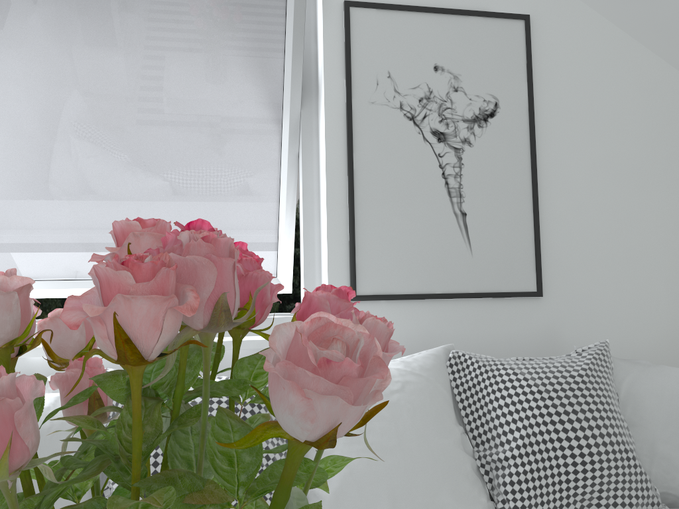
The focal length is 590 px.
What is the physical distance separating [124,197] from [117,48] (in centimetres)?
55

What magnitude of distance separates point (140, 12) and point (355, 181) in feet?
3.03

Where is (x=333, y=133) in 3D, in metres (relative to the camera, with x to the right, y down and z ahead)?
(-0.02, -0.43, 2.07)

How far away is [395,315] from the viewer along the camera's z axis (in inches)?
81.2

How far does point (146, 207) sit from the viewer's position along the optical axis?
2282 mm

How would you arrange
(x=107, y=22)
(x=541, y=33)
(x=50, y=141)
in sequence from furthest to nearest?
1. (x=541, y=33)
2. (x=50, y=141)
3. (x=107, y=22)

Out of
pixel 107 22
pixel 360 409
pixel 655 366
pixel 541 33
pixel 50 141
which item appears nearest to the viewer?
pixel 360 409

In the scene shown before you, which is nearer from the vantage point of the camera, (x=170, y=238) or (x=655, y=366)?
(x=170, y=238)

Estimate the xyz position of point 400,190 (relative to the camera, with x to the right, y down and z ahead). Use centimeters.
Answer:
(22, -23, 209)

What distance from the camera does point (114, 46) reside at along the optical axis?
2.02 metres

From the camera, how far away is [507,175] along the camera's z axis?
2.18 m

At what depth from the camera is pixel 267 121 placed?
222 cm

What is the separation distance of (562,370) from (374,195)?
85 cm

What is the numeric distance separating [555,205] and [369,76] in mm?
846

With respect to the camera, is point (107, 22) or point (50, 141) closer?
point (107, 22)

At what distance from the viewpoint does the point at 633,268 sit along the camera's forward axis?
226 centimetres

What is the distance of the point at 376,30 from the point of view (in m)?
2.12

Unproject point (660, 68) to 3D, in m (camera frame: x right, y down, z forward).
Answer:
(1.28, -0.74, 2.35)

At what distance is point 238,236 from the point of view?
2403 mm

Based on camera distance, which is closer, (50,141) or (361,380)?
(361,380)

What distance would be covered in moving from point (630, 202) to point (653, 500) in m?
1.16

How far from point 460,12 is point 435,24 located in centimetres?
11

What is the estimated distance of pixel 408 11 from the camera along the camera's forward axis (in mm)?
2148
